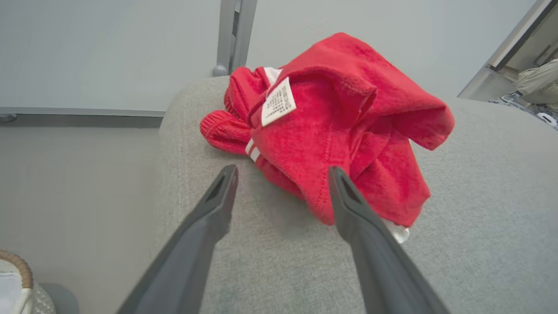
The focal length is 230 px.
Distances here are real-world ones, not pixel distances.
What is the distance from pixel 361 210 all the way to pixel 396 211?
10.1cm

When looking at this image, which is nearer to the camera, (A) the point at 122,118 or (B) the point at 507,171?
(B) the point at 507,171

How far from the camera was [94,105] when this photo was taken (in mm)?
580

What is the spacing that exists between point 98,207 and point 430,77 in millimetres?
1127

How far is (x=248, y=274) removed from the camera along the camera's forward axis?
0.168 m

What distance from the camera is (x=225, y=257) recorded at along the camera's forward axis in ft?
0.581

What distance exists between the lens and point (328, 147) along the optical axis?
0.493 ft

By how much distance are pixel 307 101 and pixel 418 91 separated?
71 mm

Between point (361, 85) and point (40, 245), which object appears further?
point (40, 245)

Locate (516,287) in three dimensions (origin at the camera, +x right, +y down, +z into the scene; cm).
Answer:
(21.1, 11.6, 19.6)

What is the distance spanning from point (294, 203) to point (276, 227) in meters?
0.028

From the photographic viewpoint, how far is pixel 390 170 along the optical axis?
0.170 meters

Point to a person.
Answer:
[541,85]

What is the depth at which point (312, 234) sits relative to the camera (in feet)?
0.626

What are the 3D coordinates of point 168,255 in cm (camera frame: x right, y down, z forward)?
(-3.1, 2.8, 6.3)

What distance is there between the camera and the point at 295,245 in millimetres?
183

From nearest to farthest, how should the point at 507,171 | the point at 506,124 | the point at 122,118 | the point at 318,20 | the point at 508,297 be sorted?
the point at 508,297 → the point at 507,171 → the point at 506,124 → the point at 318,20 → the point at 122,118

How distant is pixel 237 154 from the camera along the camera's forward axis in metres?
0.244
